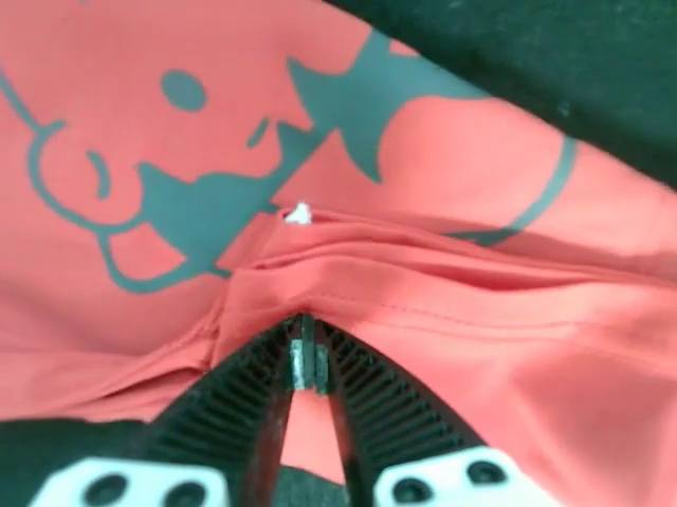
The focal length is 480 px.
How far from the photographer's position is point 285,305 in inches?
5.37

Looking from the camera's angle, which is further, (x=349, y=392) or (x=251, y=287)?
(x=251, y=287)

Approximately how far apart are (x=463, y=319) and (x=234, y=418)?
74 millimetres

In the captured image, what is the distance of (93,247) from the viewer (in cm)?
14.3

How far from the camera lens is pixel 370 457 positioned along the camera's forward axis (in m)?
0.08

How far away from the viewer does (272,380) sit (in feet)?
0.34

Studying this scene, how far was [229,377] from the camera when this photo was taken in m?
0.10

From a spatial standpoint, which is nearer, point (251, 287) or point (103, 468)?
point (103, 468)

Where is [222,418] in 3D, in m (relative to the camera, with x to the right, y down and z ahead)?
(-0.025, 0.031, 0.090)

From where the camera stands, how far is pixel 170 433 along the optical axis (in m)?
0.09

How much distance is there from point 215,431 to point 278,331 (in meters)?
0.04

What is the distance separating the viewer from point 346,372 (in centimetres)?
10.5

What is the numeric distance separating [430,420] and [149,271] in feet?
0.32

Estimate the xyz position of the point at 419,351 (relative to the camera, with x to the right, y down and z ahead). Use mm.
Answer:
(19, 28, 139)

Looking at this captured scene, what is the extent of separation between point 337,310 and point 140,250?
0.06 metres

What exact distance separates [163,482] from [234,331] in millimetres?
65

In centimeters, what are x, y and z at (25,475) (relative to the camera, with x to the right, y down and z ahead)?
(-10.6, 7.2, 15.4)

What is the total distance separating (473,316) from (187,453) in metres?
0.09

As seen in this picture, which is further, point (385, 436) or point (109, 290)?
point (109, 290)

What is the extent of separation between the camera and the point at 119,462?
7.6cm

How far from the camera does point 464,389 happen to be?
0.461 ft
